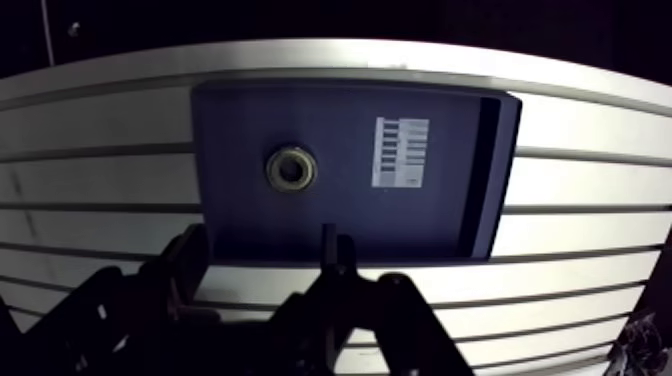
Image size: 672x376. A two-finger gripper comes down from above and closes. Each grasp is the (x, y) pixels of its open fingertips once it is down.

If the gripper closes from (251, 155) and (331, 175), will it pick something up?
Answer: Yes

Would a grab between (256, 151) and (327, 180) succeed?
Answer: Yes

